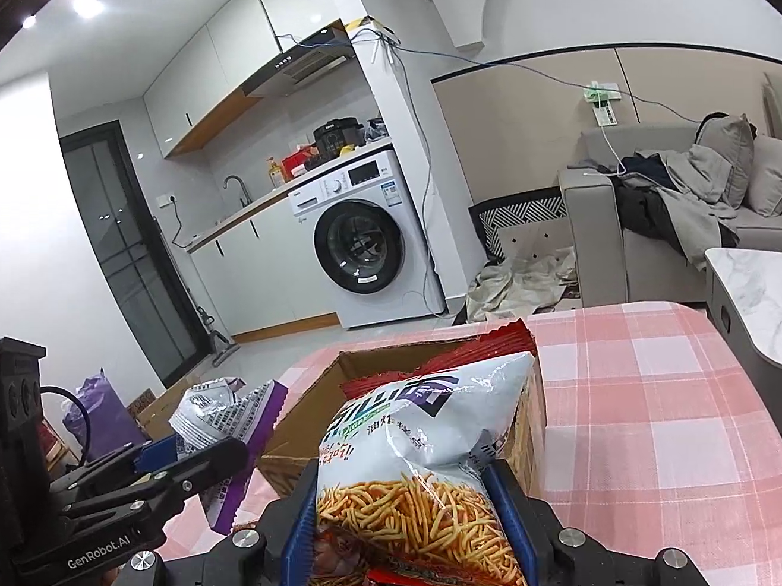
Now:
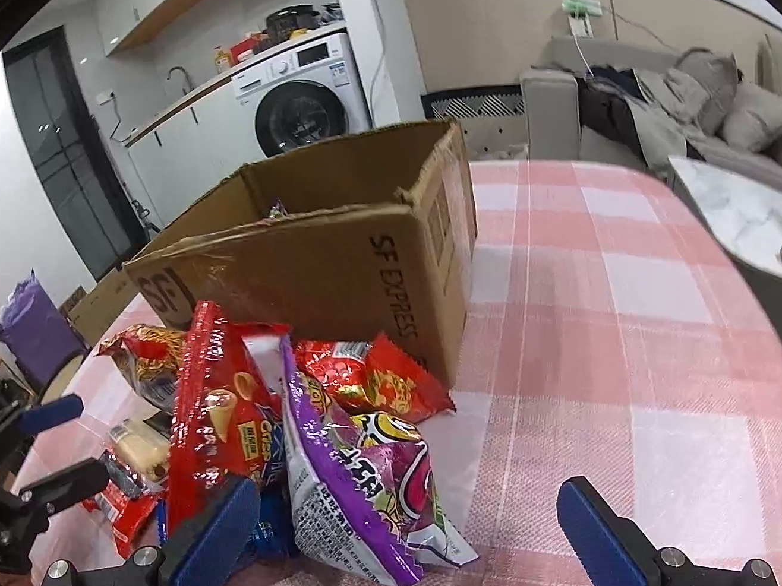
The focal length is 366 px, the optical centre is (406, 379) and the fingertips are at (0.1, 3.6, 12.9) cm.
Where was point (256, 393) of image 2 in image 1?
out of view
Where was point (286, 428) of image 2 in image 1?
out of view
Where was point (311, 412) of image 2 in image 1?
out of view
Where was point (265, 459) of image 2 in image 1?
out of view
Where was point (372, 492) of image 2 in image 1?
out of view
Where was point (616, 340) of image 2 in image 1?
[657, 516]
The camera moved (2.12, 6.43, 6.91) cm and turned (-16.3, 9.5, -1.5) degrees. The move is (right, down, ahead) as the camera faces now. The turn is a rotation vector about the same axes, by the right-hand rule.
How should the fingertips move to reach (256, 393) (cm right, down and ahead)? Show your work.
In image 1: out of view, so can't triangulate
Depth by eye ≈ 14.2 cm
Right of the camera ≈ -6.2 cm
Down from the camera ≈ 0.6 cm
Offset = (right, down, depth) − fingertips = (-6.2, 0.6, 14.2) − (0.1, 3.6, 12.9) = (-6.3, -3.0, 1.3) cm
Between the fingers? no
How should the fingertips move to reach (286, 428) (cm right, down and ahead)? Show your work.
In image 1: out of view, so can't triangulate
Depth by eye ≈ 11.8 cm
Right of the camera ≈ -4.1 cm
Down from the camera ≈ 1.7 cm
Offset = (right, down, depth) − fingertips = (-4.1, 1.7, 11.8) − (0.1, 3.6, 12.9) = (-4.2, -1.9, -1.1) cm
Between the fingers? no
